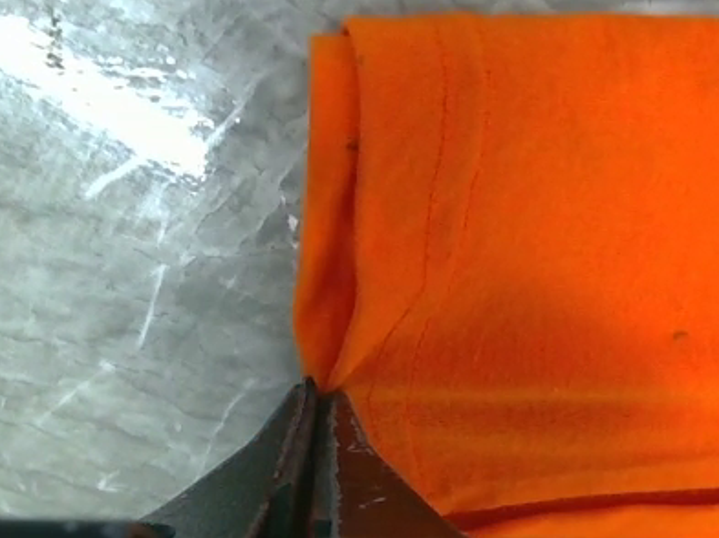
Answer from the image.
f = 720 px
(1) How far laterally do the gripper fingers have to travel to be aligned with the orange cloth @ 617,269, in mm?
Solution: Right: 58 mm
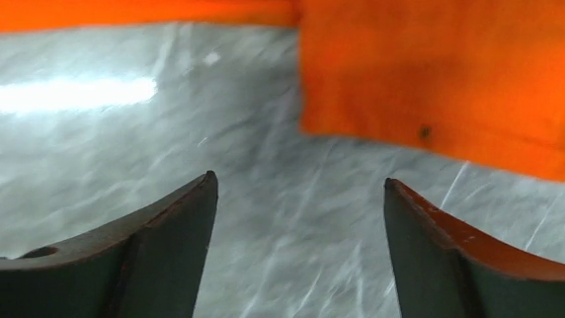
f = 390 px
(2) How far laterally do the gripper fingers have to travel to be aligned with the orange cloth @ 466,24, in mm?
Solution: Right: 71 mm
